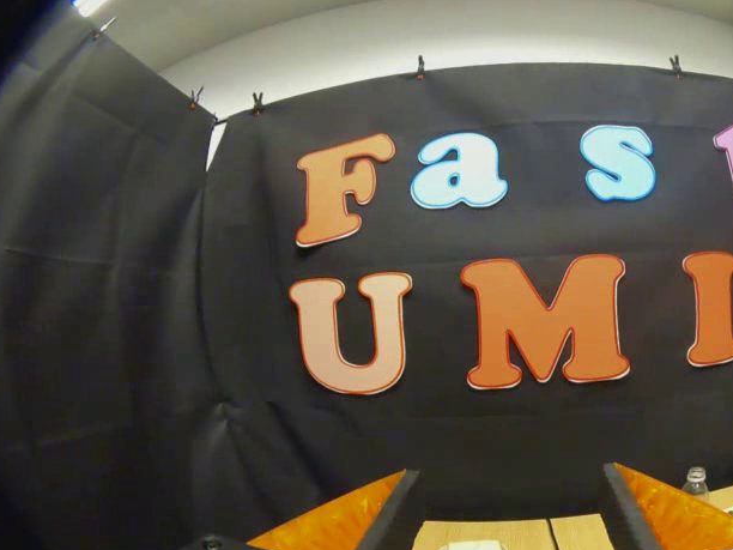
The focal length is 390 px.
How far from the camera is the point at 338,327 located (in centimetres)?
81.1

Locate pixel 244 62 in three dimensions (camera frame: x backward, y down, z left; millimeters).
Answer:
(-1634, -1228, 767)

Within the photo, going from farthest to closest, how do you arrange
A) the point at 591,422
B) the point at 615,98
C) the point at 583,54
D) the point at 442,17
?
the point at 442,17 → the point at 583,54 → the point at 615,98 → the point at 591,422

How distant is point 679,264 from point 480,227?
0.42 m

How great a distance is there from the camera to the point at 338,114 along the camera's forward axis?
96.7 centimetres

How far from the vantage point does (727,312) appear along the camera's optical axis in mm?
495

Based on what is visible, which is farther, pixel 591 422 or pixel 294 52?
pixel 294 52

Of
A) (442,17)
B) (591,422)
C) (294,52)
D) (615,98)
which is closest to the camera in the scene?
(591,422)

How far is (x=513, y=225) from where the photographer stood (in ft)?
2.31

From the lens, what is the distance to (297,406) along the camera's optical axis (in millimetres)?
841

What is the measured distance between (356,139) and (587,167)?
560 mm

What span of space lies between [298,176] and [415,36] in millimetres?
790

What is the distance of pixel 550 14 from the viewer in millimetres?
911

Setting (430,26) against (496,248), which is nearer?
(496,248)

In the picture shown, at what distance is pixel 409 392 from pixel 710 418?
667mm

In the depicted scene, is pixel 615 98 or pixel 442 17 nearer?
pixel 615 98

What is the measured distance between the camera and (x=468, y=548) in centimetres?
50.6

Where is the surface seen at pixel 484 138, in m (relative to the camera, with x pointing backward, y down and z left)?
(-0.778, -0.355, -0.243)

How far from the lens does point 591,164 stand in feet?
2.19

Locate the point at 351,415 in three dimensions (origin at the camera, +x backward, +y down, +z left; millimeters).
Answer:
(-787, 342, 50)

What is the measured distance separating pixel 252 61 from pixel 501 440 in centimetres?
208.0

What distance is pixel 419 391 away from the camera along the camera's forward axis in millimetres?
727

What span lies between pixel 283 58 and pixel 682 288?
1842 millimetres
